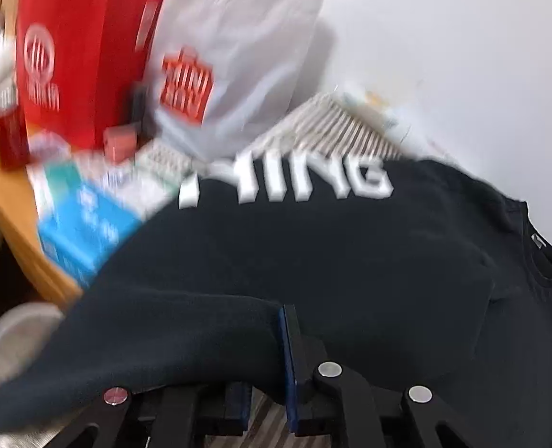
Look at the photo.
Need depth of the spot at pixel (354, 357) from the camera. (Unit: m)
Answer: 0.123 m
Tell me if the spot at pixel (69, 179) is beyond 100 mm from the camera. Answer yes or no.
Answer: yes
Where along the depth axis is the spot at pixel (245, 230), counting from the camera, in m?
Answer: 0.154 m
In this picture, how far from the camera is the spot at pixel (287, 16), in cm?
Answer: 28.8 cm
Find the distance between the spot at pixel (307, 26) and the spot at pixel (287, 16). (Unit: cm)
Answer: 3.2 cm
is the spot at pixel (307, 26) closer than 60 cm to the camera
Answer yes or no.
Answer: yes
